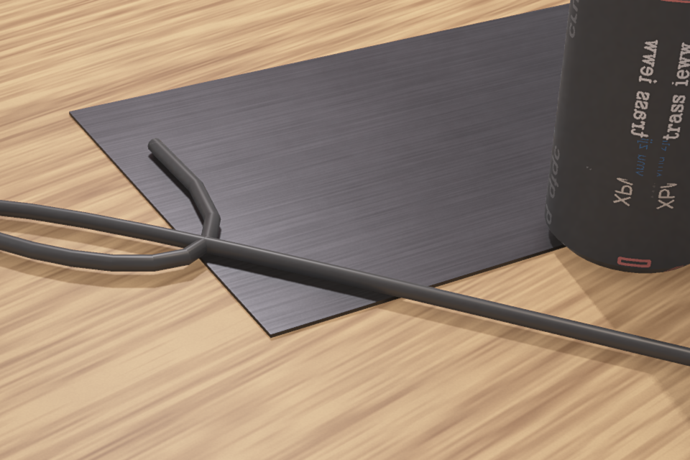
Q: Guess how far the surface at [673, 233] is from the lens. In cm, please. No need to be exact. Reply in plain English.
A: Its depth is about 59 centimeters.
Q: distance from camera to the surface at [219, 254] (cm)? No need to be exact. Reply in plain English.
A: About 60 centimeters.
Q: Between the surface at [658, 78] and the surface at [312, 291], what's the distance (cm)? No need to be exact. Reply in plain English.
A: 16 centimeters
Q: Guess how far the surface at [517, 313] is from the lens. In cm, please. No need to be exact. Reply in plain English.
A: Maybe 57 centimeters.
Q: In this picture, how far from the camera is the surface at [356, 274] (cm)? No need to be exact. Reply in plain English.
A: The surface at [356, 274] sits about 58 centimeters away.
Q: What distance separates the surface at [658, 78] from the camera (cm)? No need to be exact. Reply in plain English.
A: Maybe 55 centimeters.
